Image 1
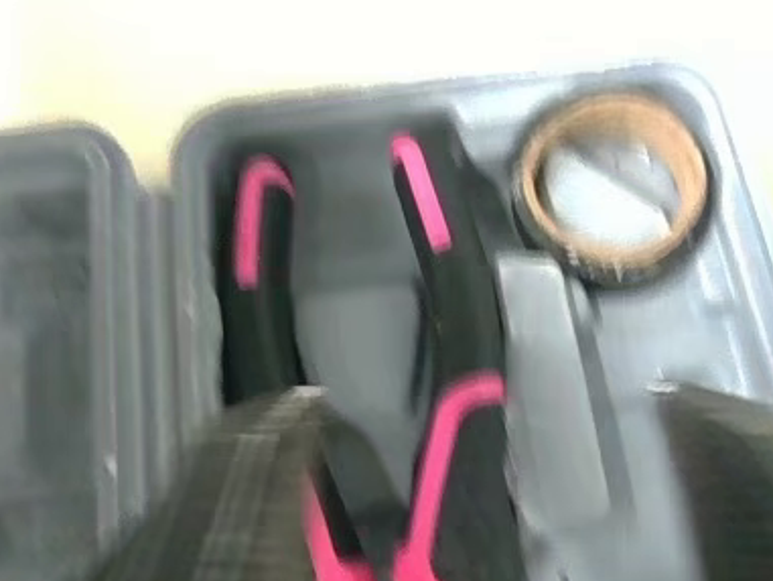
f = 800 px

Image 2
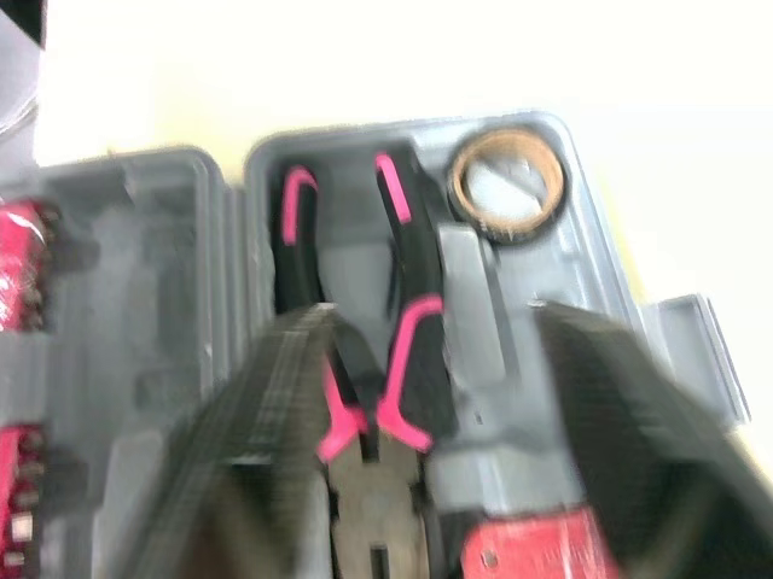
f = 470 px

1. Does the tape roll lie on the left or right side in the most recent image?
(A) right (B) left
A
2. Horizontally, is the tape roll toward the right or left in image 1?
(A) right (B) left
A
